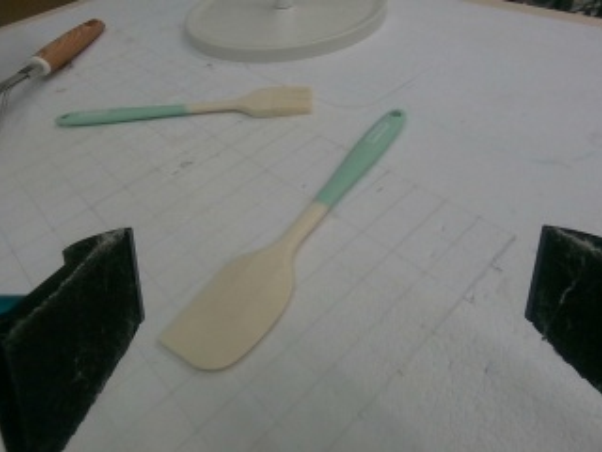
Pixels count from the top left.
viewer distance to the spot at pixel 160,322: 0.188 m
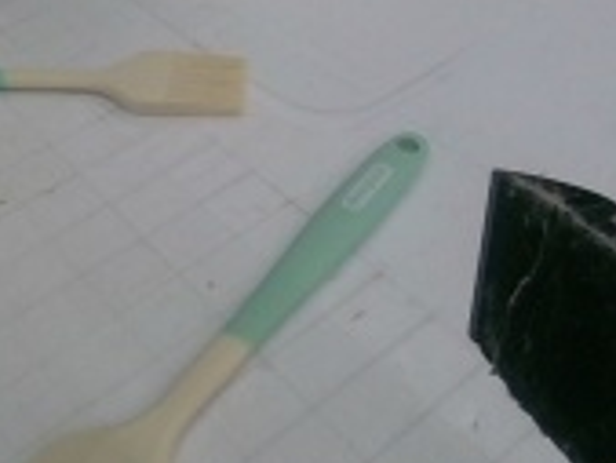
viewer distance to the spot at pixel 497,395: 0.230 m
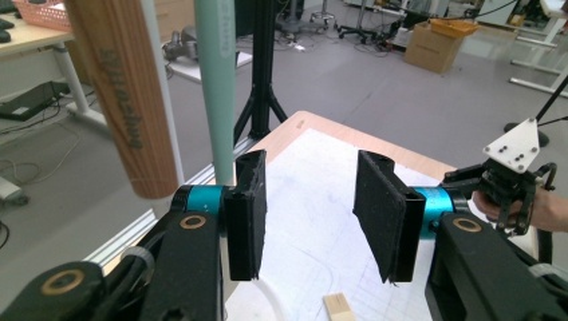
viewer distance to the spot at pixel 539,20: 3.963 m
